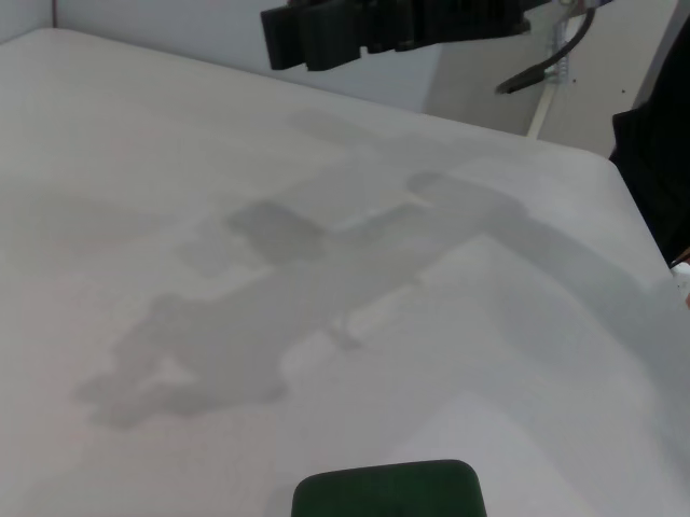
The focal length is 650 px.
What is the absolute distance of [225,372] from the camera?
299mm

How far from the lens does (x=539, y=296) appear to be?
0.404m

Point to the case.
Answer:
[389, 490]

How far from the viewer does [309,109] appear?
59.4 centimetres

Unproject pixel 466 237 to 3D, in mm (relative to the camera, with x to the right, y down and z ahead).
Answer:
(88, -17, 450)

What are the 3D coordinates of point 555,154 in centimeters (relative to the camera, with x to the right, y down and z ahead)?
(20.3, -10.0, 61.6)

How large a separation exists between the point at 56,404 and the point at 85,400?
0.43 inches

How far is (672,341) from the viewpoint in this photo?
15.46 inches

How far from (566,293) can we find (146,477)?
0.278m

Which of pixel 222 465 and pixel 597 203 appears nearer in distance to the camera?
pixel 222 465

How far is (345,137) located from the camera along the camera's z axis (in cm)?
55.8

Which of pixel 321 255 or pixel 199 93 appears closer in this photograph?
pixel 321 255

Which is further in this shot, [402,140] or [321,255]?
[402,140]

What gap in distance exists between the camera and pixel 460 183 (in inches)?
20.50

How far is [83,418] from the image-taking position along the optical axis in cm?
26.5

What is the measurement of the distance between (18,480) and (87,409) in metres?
0.038

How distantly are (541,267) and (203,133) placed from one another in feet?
0.892

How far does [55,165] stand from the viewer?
1.407 feet
